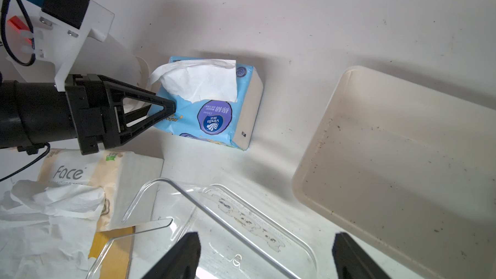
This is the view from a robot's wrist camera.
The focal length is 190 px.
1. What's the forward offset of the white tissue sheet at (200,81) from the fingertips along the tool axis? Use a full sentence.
Only counting the approach direction, the white tissue sheet at (200,81) is forward of the fingertip plane by 6.8 inches.
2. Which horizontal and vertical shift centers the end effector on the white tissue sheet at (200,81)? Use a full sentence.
The horizontal and vertical correction to target the white tissue sheet at (200,81) is 3.2 inches left and 1.6 inches up.
